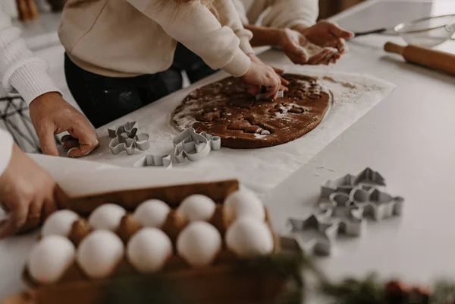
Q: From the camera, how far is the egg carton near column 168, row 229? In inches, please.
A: 25.1
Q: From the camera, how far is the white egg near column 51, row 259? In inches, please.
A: 24.0
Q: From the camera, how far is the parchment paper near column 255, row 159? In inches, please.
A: 34.2
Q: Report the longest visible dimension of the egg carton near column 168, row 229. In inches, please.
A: 9.7
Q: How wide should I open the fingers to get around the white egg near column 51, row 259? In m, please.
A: 0.050
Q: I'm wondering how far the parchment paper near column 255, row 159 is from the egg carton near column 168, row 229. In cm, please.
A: 25.8
